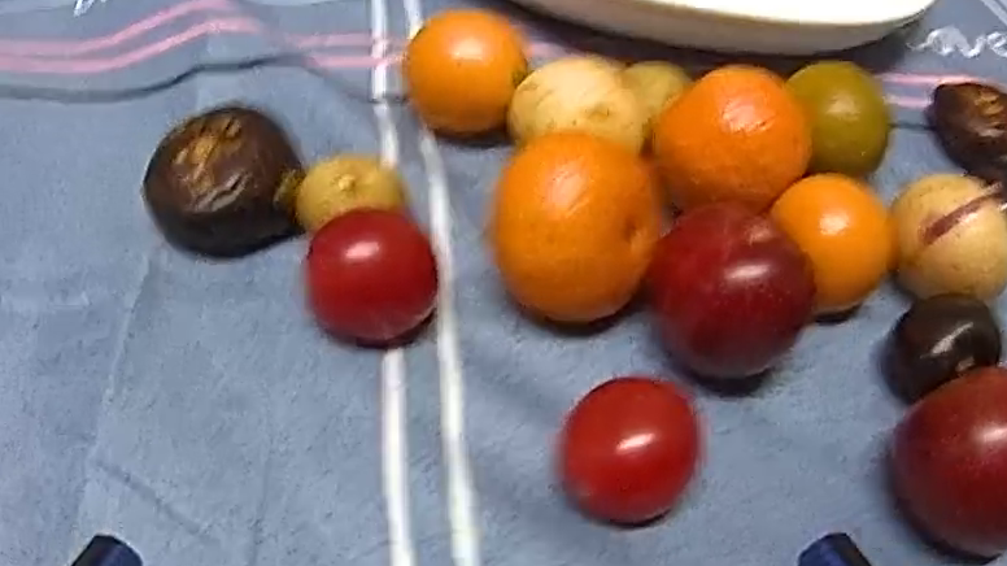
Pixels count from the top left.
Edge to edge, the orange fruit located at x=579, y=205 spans 3.9 cm.
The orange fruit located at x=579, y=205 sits 17.2 cm from the camera.
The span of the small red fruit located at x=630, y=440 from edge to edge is 2.8 cm.
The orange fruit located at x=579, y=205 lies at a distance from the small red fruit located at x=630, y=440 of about 5.4 cm.
